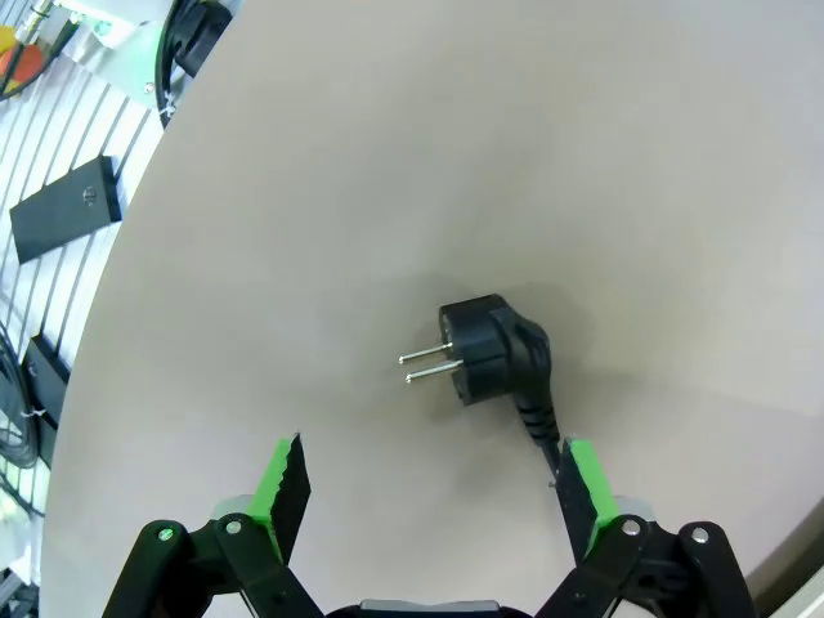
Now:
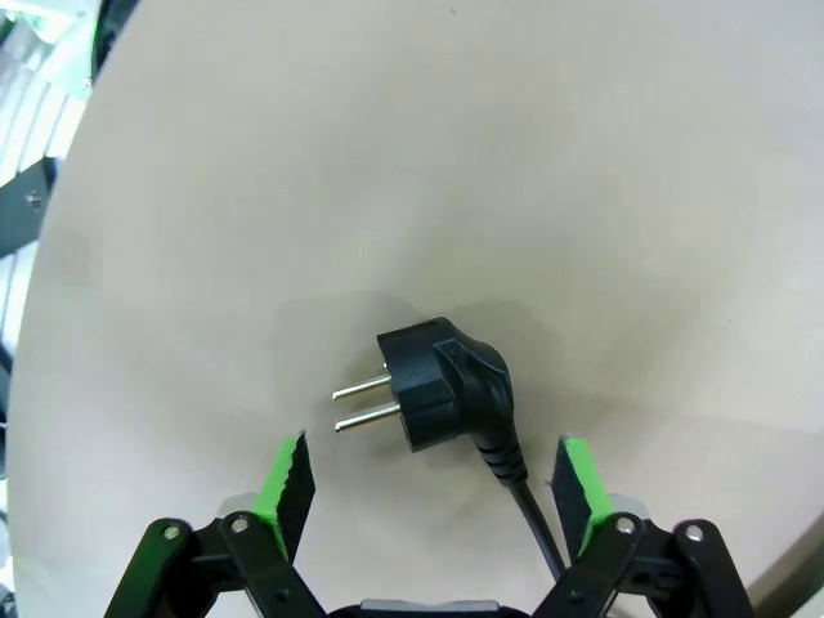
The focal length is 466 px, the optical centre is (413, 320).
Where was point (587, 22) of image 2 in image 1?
[609, 58]
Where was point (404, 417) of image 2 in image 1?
[466, 369]
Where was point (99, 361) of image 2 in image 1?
[175, 331]
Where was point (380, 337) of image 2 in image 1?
[443, 308]
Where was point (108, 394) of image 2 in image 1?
[180, 362]
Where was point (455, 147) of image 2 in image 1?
[503, 156]
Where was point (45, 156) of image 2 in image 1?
[101, 154]
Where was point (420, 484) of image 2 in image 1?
[463, 445]
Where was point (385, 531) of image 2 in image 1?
[429, 490]
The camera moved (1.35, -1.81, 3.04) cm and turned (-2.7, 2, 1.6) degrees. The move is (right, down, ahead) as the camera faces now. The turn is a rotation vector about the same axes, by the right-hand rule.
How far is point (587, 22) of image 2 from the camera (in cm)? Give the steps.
In image 1: (609, 58)
Lens distortion: too large to triangulate
Depth ≈ 11.7 cm
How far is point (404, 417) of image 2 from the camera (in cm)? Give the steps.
In image 1: (466, 369)
Lens distortion: small
Corrected for the turn = (466, 369) rotated by (2.7, -2, -1.6) degrees = (450, 346)
Parallax in y = 346 - 417 = -71 px
Pixels from centre = 346 - 320 = 26 px
Depth = (focal length × move down - pixels from centre × move ahead) / parallax = (466 × (-1.81) - 26 × 3.04) / (-71) = (-843.46 - 79.04) / (-71) = -922.5 / (-71) = 13.0 cm
